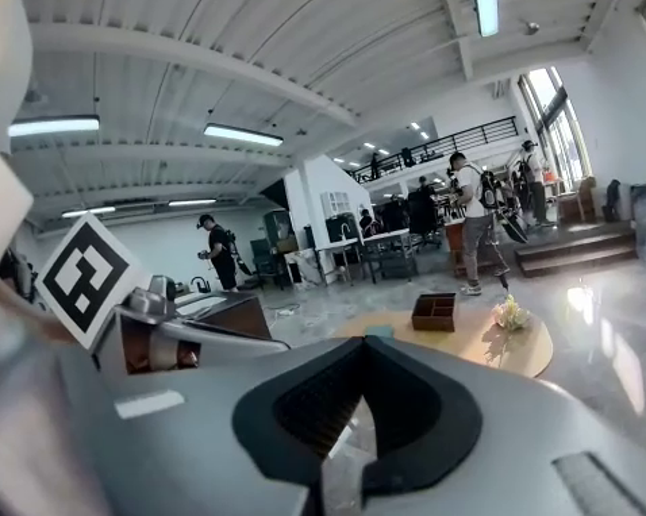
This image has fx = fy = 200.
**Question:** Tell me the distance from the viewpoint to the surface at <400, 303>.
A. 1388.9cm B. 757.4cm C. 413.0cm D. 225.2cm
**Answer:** D

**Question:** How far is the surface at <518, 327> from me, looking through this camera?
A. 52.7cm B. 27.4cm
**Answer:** A

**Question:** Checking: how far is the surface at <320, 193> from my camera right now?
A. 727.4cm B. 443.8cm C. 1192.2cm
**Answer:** B

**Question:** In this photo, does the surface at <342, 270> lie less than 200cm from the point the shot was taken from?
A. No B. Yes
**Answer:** A

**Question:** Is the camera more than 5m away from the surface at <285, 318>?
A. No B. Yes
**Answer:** A

